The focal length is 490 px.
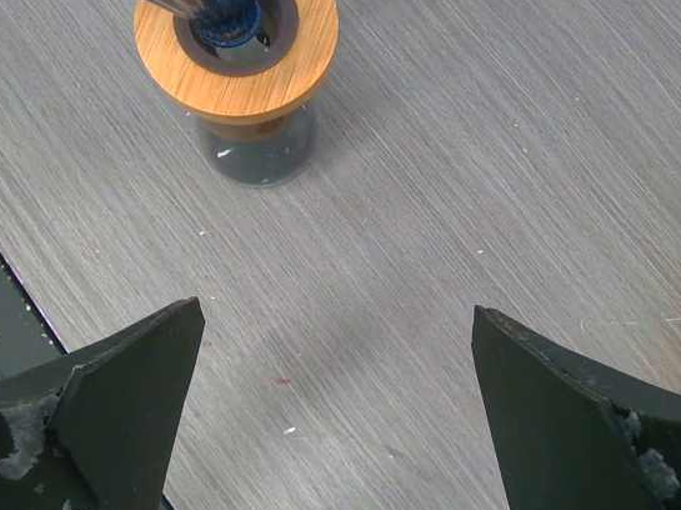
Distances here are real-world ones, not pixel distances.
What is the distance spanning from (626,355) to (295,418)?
0.833 ft

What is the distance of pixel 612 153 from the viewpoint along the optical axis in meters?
0.390

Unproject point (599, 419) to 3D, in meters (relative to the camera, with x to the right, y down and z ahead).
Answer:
(0.041, 0.026, 0.076)

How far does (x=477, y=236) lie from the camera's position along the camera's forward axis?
1.233ft

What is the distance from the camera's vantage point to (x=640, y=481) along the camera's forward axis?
2.61 inches

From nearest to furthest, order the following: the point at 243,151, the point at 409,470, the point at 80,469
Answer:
the point at 80,469, the point at 409,470, the point at 243,151

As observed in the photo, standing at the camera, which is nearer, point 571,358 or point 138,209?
point 571,358

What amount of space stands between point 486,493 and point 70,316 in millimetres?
328

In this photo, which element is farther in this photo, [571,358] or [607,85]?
[607,85]

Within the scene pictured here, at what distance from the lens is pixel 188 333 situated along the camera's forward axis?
0.460ft

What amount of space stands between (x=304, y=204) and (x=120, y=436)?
28.6 cm

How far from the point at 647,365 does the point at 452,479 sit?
17.2cm

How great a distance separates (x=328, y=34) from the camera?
241 millimetres

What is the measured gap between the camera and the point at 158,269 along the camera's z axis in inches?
14.24

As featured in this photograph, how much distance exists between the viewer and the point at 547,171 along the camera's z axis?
1.266 ft

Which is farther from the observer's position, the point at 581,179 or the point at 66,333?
the point at 581,179

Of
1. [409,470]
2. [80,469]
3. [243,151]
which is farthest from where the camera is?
[243,151]

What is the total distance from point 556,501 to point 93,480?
8.6 cm

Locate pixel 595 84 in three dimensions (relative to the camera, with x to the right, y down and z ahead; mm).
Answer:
(209, -140, 398)

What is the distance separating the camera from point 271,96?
0.234m

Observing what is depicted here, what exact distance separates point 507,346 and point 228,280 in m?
0.274

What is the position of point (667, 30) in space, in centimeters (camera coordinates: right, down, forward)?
(27.6, -18.9, 40.8)

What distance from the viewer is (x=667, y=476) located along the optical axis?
0.200 ft
